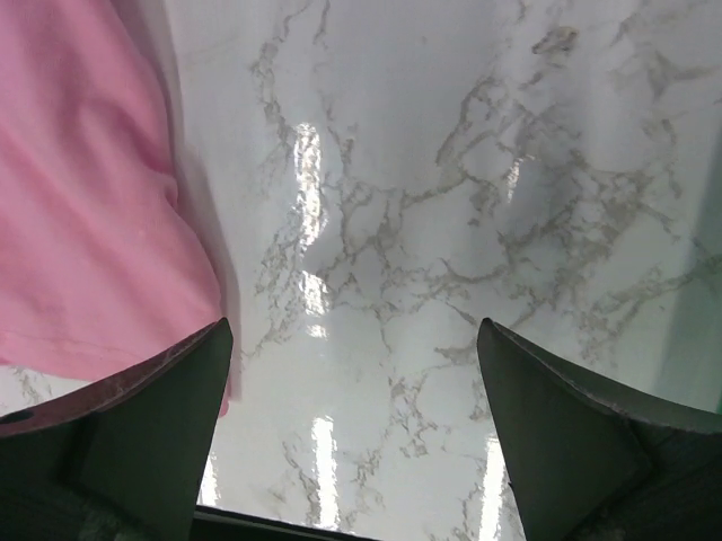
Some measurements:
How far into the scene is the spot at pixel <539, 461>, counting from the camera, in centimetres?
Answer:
I'd estimate 10.0 centimetres.
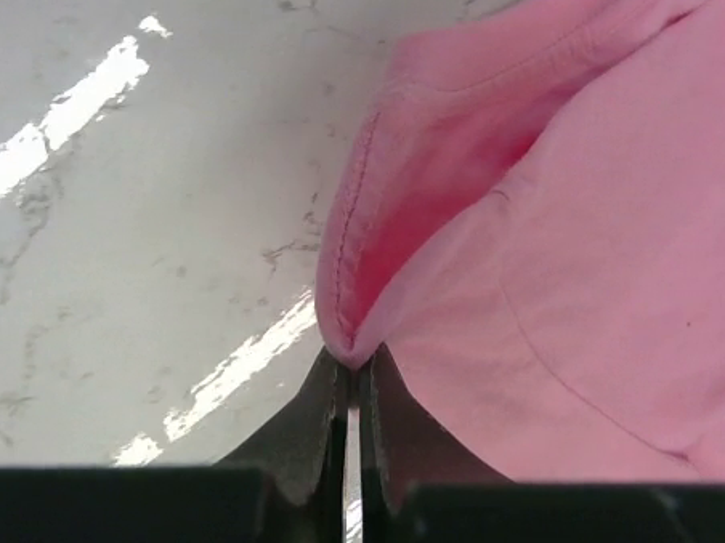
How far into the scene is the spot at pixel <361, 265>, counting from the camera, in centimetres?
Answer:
I'd estimate 19.9 centimetres.
